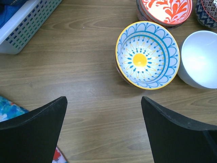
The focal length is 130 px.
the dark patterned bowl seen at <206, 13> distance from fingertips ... 12 in
